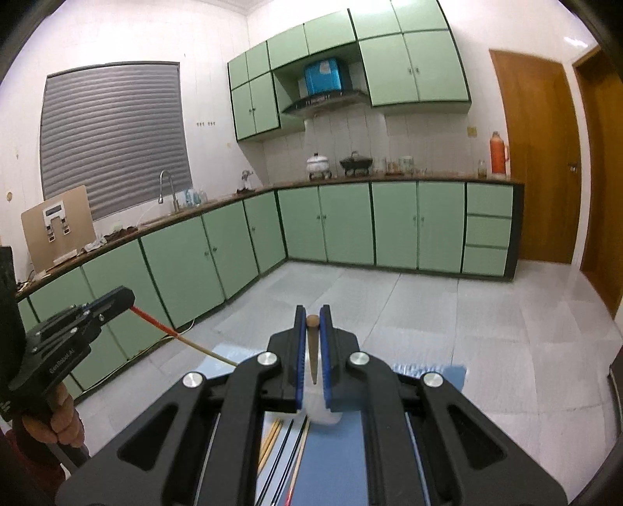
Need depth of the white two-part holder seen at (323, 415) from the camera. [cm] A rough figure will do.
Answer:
34 centimeters.
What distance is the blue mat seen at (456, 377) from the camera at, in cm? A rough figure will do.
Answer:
About 40 centimeters from the camera.
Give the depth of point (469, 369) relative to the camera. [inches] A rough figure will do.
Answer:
Close to 34 inches.
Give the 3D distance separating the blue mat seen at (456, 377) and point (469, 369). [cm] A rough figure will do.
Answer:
It comes to 70 centimeters.
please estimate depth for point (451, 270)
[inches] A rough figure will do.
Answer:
Estimated at 64 inches.
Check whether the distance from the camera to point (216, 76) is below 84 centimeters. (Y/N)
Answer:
N.
